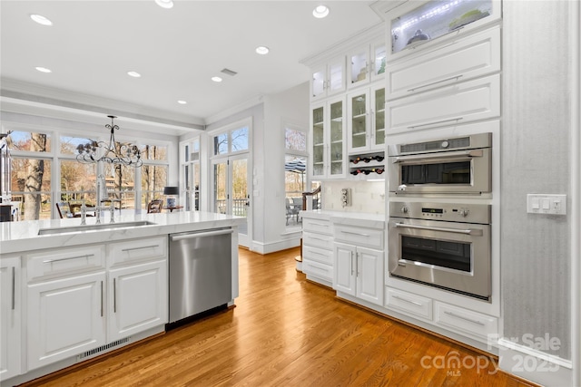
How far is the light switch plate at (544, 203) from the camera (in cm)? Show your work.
Edges: (526, 203), (566, 204)
True size ≈ 25.1 cm
Size in pixels = √((566 - 526)² + (204 - 203)²) = 40 px
Focal length ≈ 270 px
Distance from the camera = focal length × true size / size in pixels = 270 × 25.1 / 40 = 169.4 cm
